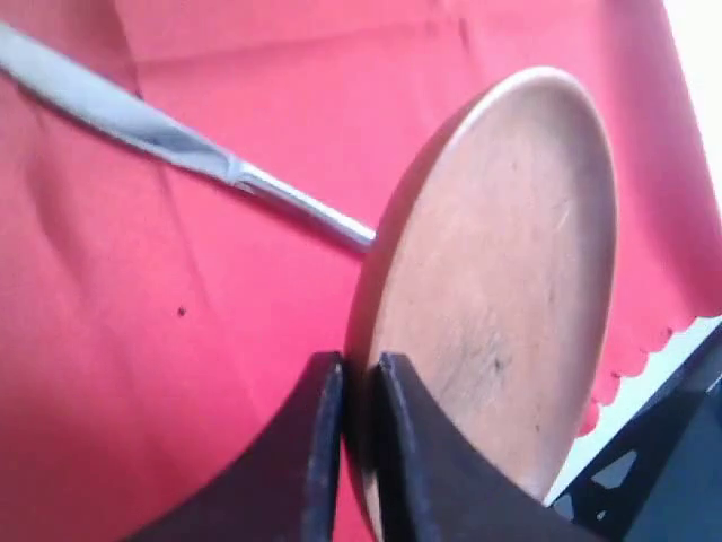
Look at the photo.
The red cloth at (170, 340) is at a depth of 20.9 centimeters.
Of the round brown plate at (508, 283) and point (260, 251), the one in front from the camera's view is the round brown plate at (508, 283).
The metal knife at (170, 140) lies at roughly 21.5 centimeters from the camera.
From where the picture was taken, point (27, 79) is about 19.0 centimeters away.
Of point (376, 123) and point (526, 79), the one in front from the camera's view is point (526, 79).
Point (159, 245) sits 21.1 centimeters from the camera.
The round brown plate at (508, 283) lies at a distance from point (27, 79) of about 17.4 centimeters.
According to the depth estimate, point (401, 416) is 8.7 centimeters from the camera.
